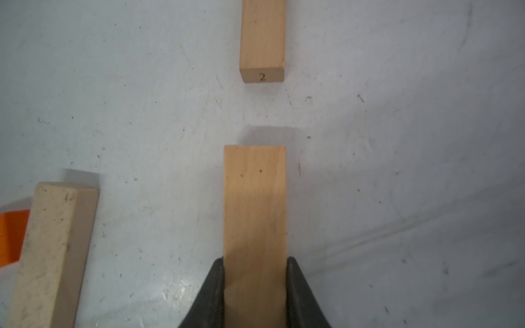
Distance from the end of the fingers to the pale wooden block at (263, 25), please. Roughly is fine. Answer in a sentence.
Right now, the pale wooden block at (263, 25) is 0.12 meters from the gripper tips.
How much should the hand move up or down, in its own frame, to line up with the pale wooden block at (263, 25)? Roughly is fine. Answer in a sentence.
The up/down move of the end effector in its own frame that lines it up with the pale wooden block at (263, 25) is 0.11 meters up.
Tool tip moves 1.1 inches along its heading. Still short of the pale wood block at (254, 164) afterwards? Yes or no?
no
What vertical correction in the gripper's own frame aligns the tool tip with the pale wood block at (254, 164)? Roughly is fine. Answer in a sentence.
The up/down offset of the pale wood block at (254, 164) from the tool axis, in the gripper frame, is 0.05 meters up.
